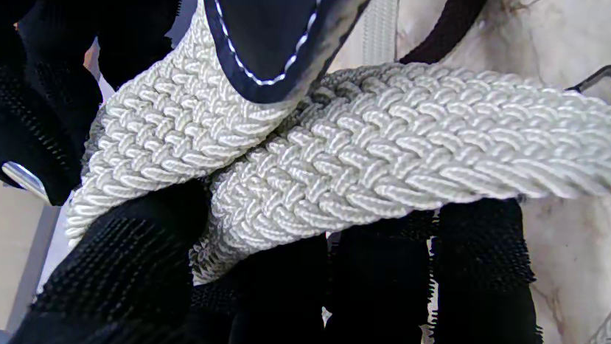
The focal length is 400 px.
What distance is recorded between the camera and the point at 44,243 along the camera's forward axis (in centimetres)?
38.9

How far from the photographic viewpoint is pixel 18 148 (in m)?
0.088

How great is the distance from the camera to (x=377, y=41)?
15.29 inches

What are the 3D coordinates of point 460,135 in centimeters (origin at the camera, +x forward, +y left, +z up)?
(7.6, -2.8, 0.6)

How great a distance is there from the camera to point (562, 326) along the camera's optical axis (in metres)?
0.184

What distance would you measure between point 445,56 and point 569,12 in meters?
0.091

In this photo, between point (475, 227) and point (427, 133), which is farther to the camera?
point (475, 227)

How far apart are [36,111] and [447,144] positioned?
0.091 m

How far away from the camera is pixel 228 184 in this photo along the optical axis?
9.1cm

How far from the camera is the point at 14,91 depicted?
3.55 inches

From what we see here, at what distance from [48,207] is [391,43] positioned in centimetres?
38.2

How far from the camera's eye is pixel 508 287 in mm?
108

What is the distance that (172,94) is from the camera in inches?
3.40

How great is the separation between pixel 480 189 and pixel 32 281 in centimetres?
43.5

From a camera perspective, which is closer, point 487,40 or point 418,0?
point 487,40

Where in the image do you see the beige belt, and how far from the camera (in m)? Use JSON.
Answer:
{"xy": [397, 147], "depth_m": 0.079}

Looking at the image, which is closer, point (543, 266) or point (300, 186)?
point (300, 186)

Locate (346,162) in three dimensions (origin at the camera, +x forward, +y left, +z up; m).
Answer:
(0.081, -0.008, 0.002)
